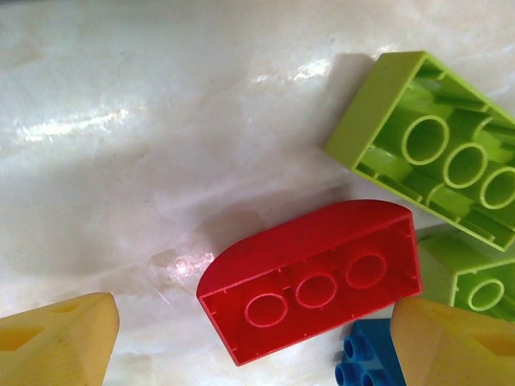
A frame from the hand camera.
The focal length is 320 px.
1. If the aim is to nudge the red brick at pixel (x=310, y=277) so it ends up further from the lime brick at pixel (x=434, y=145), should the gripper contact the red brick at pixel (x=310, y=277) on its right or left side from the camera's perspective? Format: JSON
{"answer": "right"}
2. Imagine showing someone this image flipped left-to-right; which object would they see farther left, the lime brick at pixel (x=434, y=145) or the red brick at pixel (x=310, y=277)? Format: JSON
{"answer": "the lime brick"}
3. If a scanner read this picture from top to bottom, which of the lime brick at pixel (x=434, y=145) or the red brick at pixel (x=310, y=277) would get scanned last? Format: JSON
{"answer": "the red brick"}
